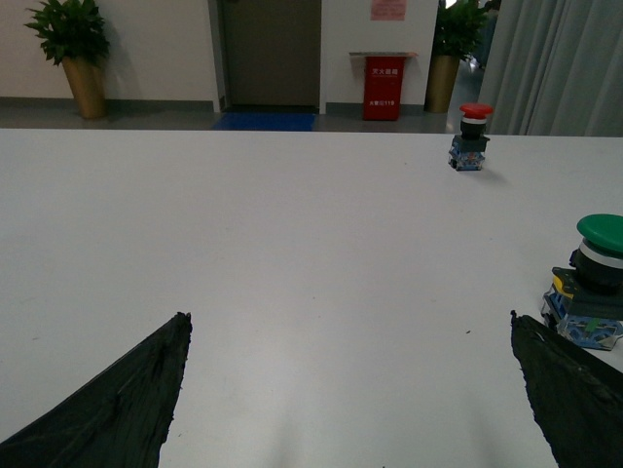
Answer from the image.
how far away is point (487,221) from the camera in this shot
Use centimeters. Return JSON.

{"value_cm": 37}

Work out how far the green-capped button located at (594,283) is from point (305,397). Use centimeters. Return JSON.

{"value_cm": 17}

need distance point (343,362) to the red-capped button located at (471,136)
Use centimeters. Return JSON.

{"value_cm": 35}

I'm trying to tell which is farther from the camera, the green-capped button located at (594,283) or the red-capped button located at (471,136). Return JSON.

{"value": "red-capped button"}

